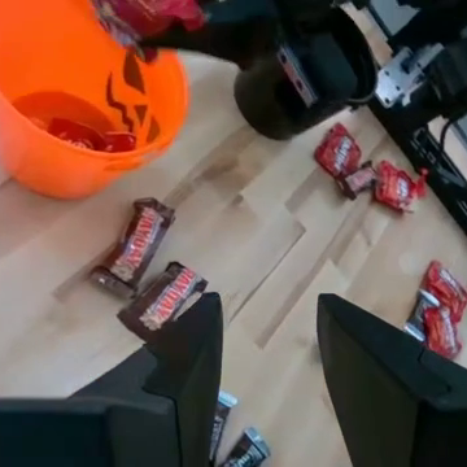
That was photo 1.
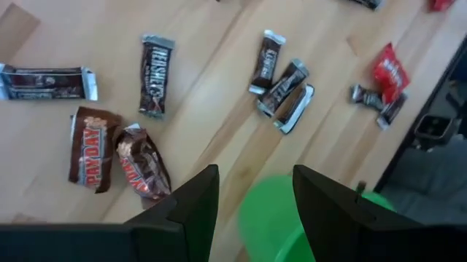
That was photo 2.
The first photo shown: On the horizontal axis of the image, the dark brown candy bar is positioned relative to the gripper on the left.
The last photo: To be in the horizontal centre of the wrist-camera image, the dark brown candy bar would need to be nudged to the right.
